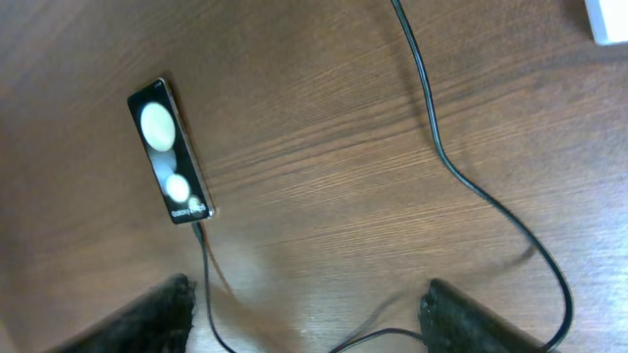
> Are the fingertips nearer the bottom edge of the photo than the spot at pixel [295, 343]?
No.
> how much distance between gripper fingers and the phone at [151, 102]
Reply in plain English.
13.6 inches from the fingertips.
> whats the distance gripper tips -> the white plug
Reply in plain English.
Around 8.7 inches to the white plug.
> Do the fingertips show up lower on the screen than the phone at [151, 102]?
Yes.
